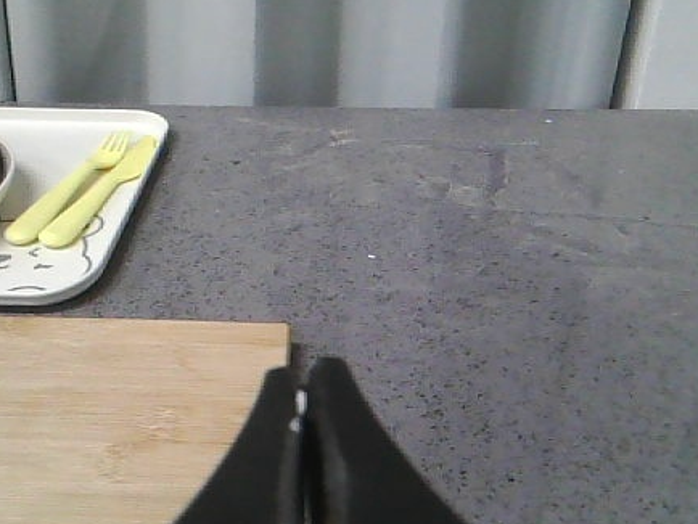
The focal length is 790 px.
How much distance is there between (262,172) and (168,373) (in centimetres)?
24.7

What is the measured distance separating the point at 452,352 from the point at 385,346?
0.116 ft

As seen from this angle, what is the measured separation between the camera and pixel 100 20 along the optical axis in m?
0.701

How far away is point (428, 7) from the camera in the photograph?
0.675 meters

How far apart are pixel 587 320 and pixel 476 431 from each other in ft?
0.377

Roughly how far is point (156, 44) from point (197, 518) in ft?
2.291

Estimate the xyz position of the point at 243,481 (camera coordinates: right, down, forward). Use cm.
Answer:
(-1.1, 2.2, 8.2)

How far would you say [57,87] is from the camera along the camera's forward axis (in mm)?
715

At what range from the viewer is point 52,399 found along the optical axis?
0.361m

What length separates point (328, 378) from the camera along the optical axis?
108 millimetres

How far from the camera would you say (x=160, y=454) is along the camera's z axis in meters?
0.337

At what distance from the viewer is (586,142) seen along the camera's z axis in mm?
652

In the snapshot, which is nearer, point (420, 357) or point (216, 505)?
point (216, 505)

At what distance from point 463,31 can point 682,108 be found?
0.204m

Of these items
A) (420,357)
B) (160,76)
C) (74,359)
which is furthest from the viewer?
(160,76)

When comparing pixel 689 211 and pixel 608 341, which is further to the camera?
pixel 689 211

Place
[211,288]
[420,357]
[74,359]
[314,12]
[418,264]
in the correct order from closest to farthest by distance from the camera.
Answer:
1. [74,359]
2. [420,357]
3. [211,288]
4. [418,264]
5. [314,12]

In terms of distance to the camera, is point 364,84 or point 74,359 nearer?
point 74,359

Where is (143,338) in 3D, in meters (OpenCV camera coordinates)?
(-0.104, 0.039, 0.398)

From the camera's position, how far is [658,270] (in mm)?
499

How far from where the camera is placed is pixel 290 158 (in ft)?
2.020

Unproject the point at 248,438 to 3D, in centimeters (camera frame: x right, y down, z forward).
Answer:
(-1.2, 2.0, 9.2)

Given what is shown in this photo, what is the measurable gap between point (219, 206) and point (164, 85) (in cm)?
24.6
